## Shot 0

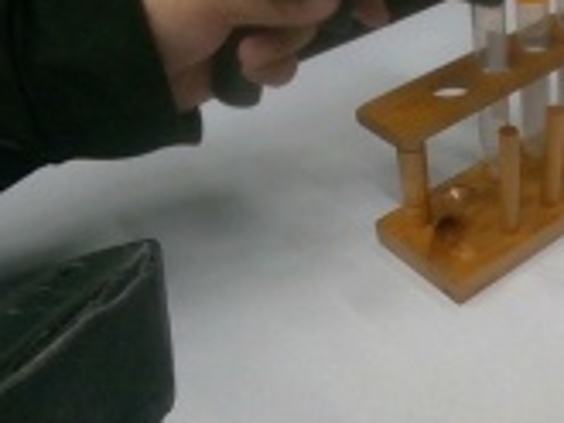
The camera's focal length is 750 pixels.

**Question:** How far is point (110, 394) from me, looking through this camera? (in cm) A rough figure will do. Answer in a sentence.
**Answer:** That's 8cm.

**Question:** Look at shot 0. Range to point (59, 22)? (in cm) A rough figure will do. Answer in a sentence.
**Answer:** Point (59, 22) sits about 34cm away.

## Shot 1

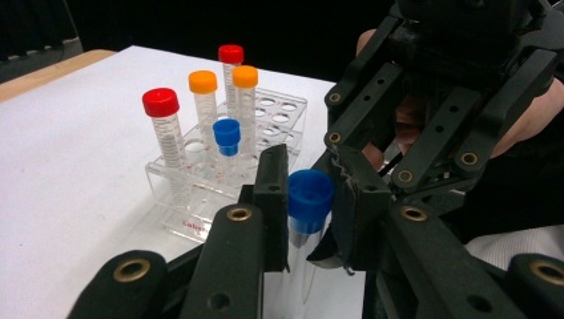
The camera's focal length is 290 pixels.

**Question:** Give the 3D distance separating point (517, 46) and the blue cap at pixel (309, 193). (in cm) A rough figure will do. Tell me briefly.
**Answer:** ~10cm

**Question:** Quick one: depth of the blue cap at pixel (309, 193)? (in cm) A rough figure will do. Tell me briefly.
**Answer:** 9cm or so.

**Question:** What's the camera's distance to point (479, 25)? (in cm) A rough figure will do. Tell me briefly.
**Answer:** Roughly 11cm from the viewpoint.

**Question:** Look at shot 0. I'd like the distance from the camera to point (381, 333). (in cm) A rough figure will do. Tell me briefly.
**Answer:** Roughly 35cm.

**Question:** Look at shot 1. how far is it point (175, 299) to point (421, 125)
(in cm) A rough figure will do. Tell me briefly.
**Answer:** approx 15cm

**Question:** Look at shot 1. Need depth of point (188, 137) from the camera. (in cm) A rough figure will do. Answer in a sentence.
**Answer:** I'd say 24cm.

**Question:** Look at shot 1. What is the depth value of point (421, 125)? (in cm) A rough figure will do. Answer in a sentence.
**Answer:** Point (421, 125) sits about 17cm away.

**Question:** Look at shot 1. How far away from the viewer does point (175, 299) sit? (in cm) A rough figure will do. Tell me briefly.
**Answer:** Around 6cm.

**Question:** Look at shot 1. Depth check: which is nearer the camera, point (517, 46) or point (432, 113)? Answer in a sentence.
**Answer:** Point (517, 46) is nearer.

